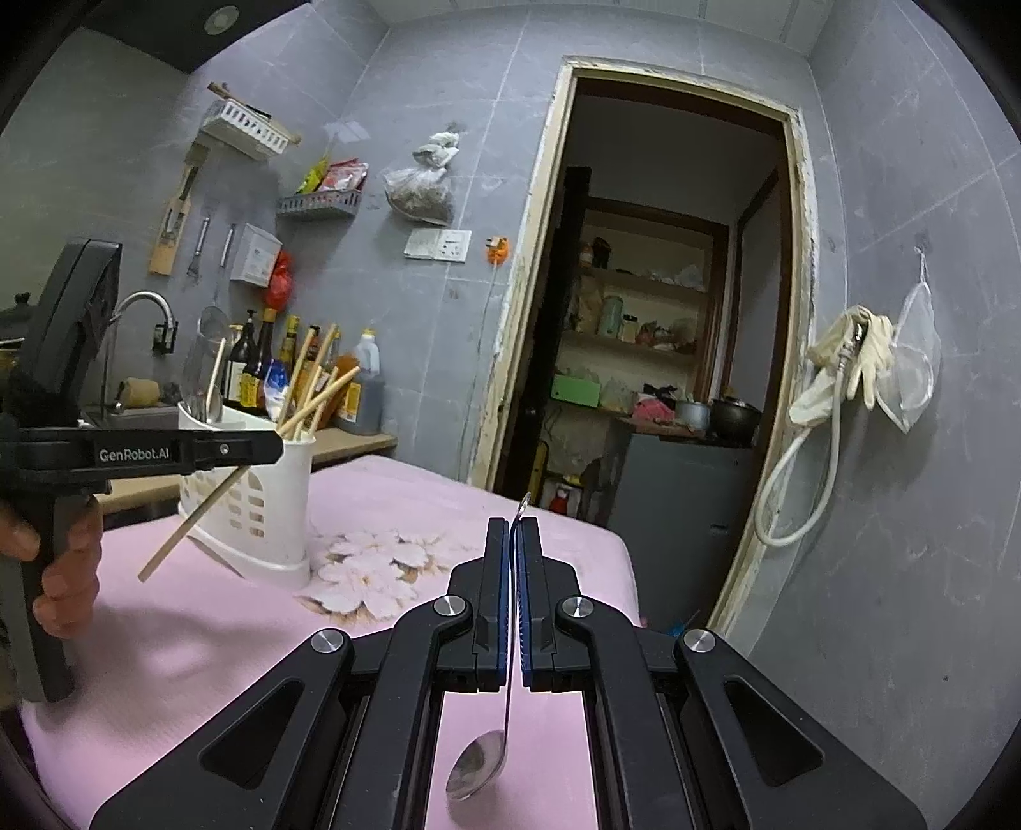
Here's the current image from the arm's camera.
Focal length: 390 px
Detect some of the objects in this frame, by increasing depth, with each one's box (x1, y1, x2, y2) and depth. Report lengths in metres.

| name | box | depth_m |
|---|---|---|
| white rubber glove | [789, 366, 836, 428] | 0.633 |
| white shower hose | [754, 354, 848, 547] | 0.681 |
| clear plastic bag | [384, 166, 453, 227] | 0.822 |
| plastic jug | [336, 329, 384, 435] | 0.884 |
| red plastic bag | [264, 250, 293, 312] | 0.949 |
| red plastic bag | [632, 396, 674, 423] | 1.823 |
| green box | [551, 374, 601, 408] | 2.002 |

